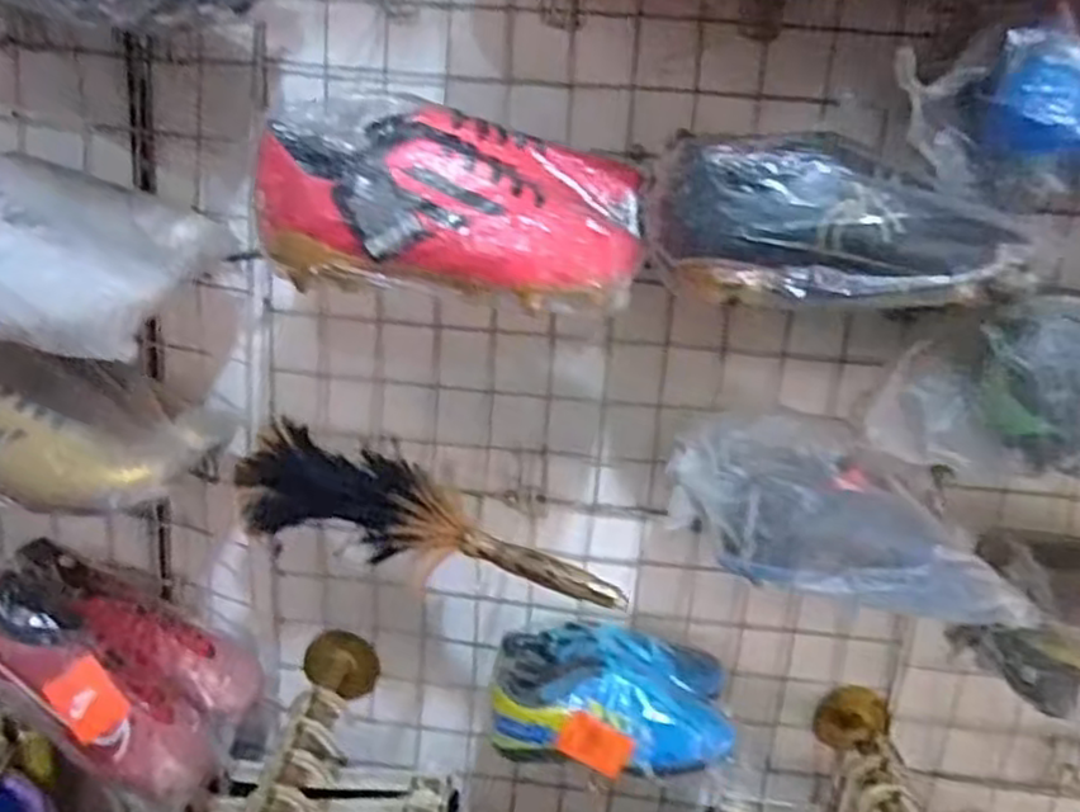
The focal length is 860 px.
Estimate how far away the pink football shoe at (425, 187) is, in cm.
58.0
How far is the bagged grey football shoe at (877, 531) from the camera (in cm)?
63.3
